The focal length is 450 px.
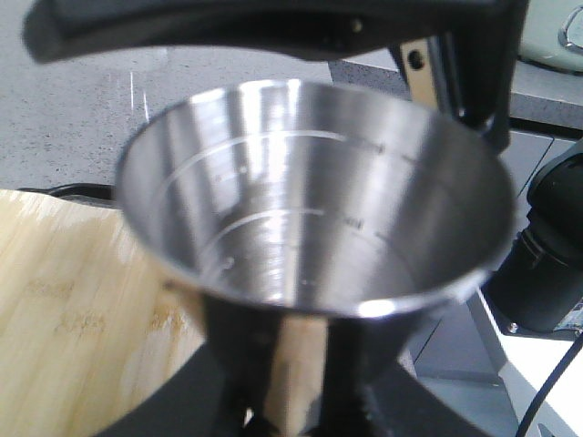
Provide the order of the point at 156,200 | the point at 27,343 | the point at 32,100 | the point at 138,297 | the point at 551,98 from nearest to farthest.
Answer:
the point at 156,200 → the point at 27,343 → the point at 138,297 → the point at 32,100 → the point at 551,98

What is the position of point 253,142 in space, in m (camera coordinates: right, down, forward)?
(-0.009, -0.013, 0.105)

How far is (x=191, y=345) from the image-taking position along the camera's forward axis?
0.210 m

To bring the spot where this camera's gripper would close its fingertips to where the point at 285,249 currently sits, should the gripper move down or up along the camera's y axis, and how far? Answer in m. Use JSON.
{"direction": "up", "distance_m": 0.019}

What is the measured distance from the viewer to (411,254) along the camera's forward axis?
10.7 centimetres

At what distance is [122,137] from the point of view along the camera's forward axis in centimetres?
37.1

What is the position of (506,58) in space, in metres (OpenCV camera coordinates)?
(0.049, -0.032, 0.104)

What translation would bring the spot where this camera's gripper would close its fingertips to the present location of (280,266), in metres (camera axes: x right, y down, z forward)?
(-0.003, -0.015, 0.009)

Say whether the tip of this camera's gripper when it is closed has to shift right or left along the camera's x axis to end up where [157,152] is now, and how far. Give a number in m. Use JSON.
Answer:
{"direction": "left", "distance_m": 0.025}

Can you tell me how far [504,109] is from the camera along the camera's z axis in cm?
11.0

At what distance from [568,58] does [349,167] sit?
0.868 m

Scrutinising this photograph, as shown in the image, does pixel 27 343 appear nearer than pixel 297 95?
No

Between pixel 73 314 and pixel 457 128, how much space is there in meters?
0.194

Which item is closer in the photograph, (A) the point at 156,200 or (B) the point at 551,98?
(A) the point at 156,200

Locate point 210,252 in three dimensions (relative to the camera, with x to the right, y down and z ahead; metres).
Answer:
(-0.020, 0.013, 0.109)

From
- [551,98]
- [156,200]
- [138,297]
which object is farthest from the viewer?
[551,98]

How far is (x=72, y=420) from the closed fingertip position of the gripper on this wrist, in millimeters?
115

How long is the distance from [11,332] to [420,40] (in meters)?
0.202

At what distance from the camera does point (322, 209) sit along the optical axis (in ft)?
0.386

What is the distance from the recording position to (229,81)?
0.506 meters

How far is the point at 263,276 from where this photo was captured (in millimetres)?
125

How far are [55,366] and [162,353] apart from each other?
0.142 ft

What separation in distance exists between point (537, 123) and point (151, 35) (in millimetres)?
820

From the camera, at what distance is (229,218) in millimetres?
111

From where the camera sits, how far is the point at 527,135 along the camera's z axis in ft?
2.484

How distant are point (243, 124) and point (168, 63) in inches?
17.79

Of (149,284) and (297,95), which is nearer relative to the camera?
(297,95)
